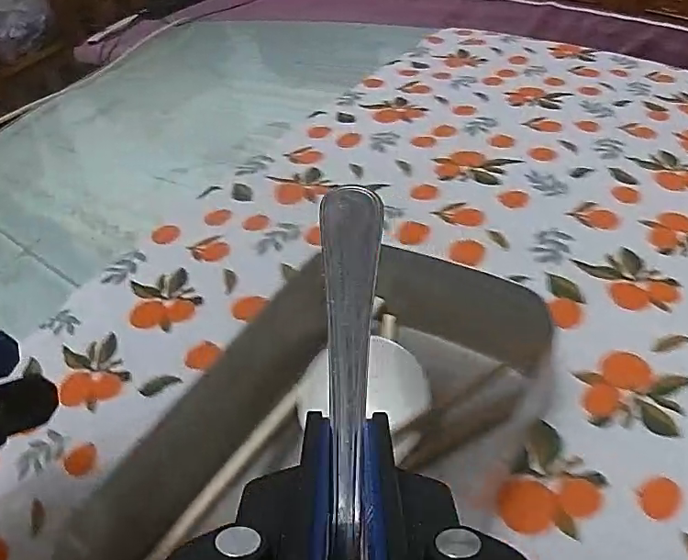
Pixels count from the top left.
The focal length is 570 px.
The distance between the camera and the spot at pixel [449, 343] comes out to 0.284 metres.
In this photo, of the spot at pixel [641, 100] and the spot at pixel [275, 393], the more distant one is the spot at pixel [641, 100].
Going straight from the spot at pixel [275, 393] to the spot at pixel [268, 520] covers 0.191 metres.
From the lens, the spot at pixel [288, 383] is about 0.283 metres away.
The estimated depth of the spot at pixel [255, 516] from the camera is 0.087 metres.
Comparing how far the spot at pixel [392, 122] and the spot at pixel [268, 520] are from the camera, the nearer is the spot at pixel [268, 520].
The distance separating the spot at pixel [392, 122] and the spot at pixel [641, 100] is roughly 0.242 metres.
